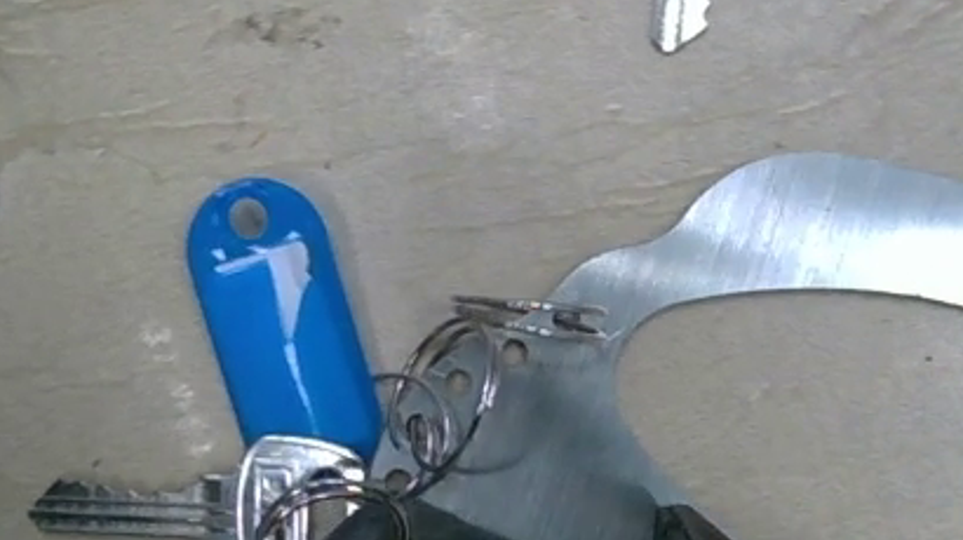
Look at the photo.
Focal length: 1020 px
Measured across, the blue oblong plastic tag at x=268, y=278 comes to 21 mm.
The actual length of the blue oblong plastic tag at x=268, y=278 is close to 42 mm.
